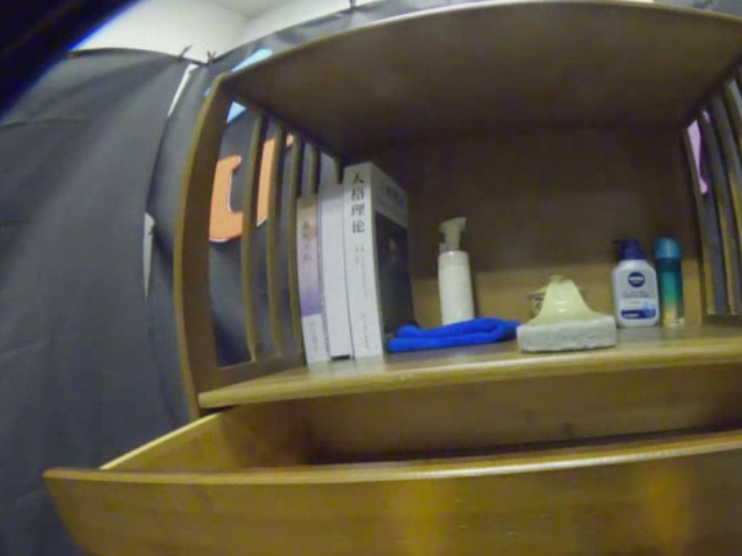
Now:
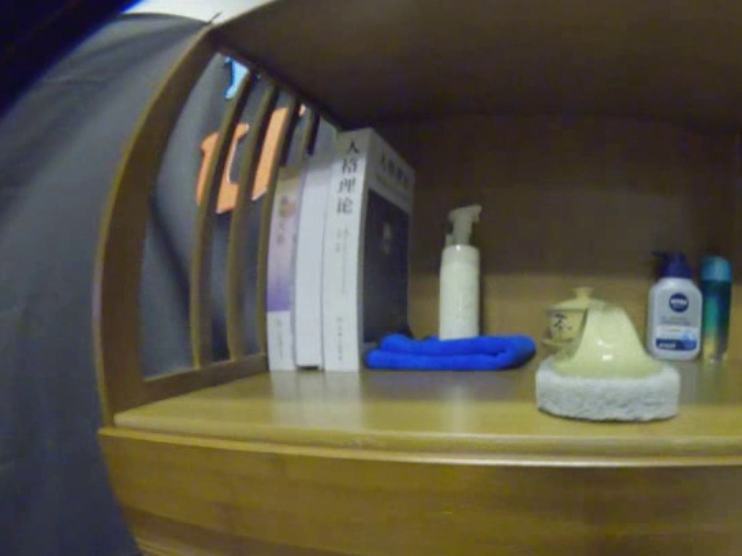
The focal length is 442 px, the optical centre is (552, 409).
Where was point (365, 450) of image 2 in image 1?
[409, 381]
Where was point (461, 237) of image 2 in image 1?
[452, 244]
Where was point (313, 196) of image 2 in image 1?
[330, 220]
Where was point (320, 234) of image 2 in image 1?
[341, 250]
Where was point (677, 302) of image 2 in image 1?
[635, 279]
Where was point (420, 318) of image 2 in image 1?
[425, 314]
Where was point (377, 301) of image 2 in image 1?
[390, 302]
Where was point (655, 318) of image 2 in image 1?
[618, 294]
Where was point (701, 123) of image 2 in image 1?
[642, 127]
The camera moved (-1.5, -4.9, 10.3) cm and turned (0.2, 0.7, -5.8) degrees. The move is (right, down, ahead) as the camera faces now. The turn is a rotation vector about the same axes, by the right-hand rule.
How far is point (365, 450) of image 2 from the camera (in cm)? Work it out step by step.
In image 1: (409, 381)
Lens distortion: too large to triangulate
Depth ≈ 17.6 cm
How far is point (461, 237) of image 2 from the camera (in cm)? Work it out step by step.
In image 1: (452, 244)
Lens distortion: too large to triangulate
Depth ≈ 45.6 cm
